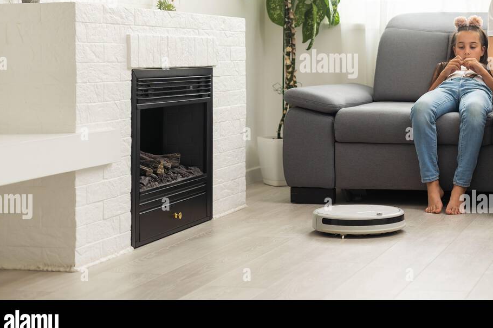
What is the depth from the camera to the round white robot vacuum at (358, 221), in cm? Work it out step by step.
Edge pixels: (312, 221), (405, 221)
Actual span across the view ≈ 34.5 cm
Span in the image = 405 − 312 = 93 px
Focal length ≈ 770 px
Depth = focal length × actual span / span in the image = 770 × 34.5 / 93 = 285.6 cm
